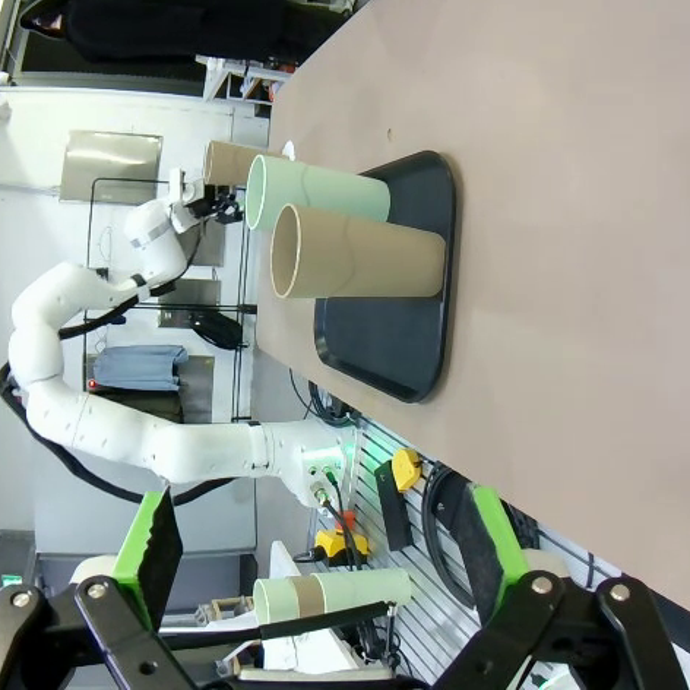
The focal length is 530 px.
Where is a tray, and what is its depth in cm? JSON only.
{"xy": [385, 342], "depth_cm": 61.8}
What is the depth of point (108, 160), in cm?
377.7
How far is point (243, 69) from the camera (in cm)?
275.6
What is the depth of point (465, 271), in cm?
47.5
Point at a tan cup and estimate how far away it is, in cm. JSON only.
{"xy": [326, 252], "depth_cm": 43.9}
